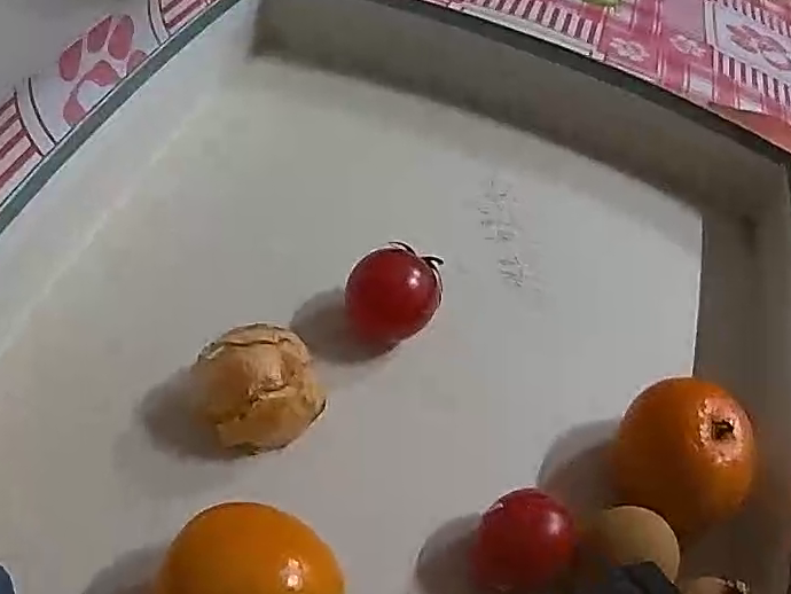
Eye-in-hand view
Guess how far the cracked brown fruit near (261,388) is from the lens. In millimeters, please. The cracked brown fruit near (261,388) sits about 154 millimeters away.
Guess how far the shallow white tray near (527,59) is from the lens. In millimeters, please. The shallow white tray near (527,59) sits about 225 millimeters away.
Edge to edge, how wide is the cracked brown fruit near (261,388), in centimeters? Probably around 3 centimeters.
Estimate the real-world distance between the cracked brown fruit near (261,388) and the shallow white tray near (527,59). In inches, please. The distance is about 6 inches.
